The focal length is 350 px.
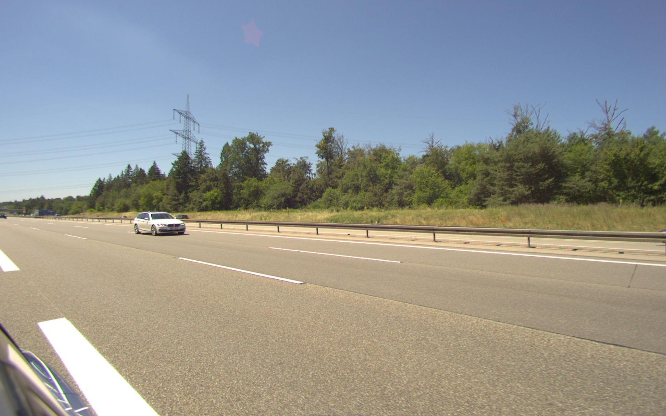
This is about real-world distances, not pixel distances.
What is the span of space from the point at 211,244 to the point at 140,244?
12.5 feet

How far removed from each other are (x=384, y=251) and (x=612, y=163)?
4126 cm

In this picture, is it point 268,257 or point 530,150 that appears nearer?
point 268,257

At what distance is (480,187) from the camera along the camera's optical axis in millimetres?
57792

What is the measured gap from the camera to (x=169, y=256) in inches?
468

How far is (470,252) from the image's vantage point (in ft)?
39.3

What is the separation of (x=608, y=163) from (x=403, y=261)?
50466 millimetres

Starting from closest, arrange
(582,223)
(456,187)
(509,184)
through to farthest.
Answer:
(582,223) < (509,184) < (456,187)

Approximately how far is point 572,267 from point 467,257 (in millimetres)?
2776

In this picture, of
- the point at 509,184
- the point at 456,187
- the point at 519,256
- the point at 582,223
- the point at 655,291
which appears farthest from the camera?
the point at 456,187

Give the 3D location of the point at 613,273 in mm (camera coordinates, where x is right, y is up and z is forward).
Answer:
(6513, -1467, 7881)

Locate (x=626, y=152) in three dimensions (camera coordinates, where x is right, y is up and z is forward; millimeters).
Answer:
(31959, 5630, 37076)

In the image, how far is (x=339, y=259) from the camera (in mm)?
10786

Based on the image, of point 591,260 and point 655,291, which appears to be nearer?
point 655,291

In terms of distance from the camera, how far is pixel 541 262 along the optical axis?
31.5 ft

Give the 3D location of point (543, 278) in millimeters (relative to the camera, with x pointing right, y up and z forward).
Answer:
(4542, -1458, 7283)

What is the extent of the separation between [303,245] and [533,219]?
27232 mm

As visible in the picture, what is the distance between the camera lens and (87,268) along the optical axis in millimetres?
9341

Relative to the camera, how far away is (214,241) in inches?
716

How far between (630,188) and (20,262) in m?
50.4

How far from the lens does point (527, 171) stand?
45.9 metres

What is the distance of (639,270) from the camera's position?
8.14m
